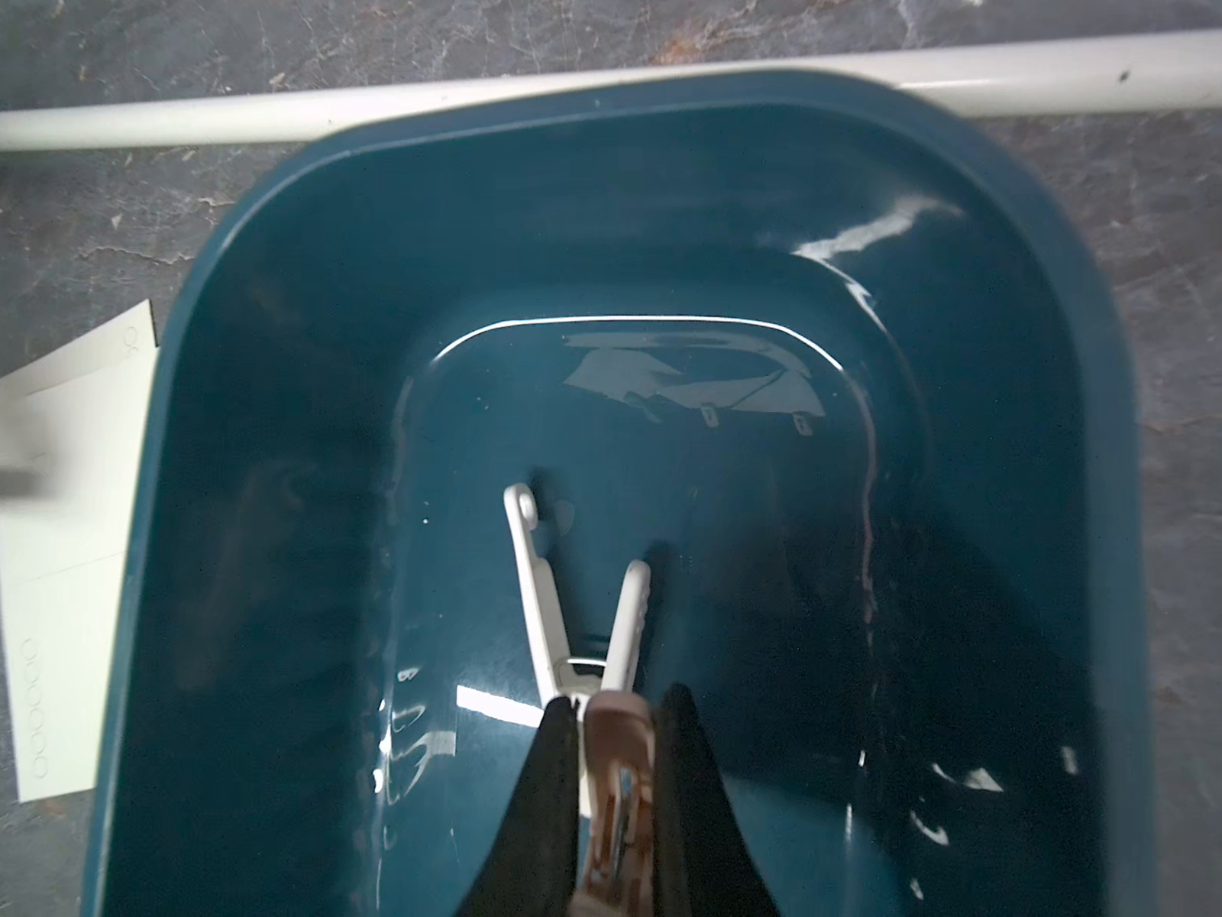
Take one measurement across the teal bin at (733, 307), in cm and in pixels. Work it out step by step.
Actual size ≈ 16.6 cm
Opposite edges: (137, 495), (1138, 492)
Apparent size = √((1138 - 137)² + (495 - 492)²) = 1001 px
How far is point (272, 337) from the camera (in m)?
0.12
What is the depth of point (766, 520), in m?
0.13
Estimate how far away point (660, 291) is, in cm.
14.0
